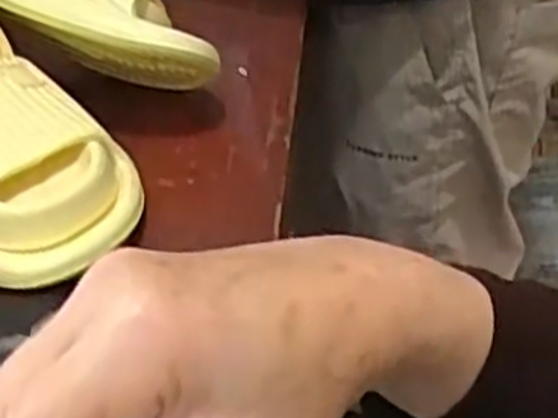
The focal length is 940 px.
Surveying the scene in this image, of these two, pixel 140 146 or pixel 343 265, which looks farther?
pixel 140 146

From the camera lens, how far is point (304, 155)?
0.788m

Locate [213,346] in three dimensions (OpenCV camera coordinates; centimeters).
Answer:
(-1.6, 3.3, 22.5)

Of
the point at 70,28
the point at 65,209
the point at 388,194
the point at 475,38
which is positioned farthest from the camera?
the point at 388,194

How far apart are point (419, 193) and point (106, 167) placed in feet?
1.211

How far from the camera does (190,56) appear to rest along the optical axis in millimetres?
505

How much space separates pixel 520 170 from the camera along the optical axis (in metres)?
0.842

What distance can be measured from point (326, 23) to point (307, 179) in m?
0.166

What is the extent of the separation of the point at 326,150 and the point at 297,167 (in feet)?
0.101

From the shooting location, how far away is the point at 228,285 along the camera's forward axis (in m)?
0.238

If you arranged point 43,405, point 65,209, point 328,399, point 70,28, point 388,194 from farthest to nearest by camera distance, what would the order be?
point 388,194, point 70,28, point 65,209, point 328,399, point 43,405

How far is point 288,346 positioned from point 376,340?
30 millimetres

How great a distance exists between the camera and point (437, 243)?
83.5 cm

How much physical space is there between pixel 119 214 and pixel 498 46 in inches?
14.34

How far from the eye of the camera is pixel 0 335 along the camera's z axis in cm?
41.8

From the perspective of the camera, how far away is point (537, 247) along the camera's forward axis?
5.889ft

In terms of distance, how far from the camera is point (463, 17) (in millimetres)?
668

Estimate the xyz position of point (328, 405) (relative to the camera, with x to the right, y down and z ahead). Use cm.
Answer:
(1.3, 5.1, 24.4)

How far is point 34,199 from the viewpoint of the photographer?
0.453 meters

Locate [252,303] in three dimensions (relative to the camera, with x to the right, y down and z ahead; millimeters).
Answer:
(-7, 24, 237)

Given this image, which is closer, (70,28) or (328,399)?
(328,399)

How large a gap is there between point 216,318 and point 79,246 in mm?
231

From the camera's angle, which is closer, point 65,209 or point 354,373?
point 354,373
